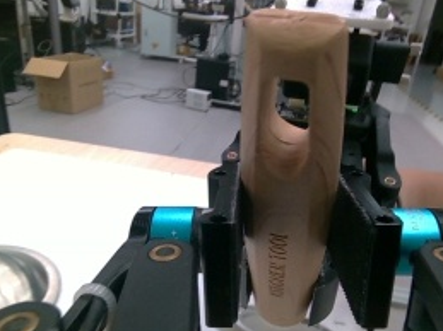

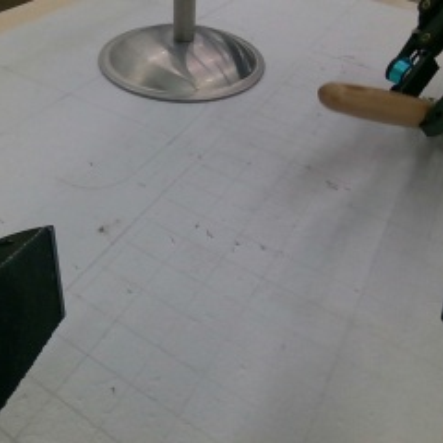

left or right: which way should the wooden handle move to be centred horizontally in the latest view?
left

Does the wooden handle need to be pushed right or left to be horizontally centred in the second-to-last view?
left

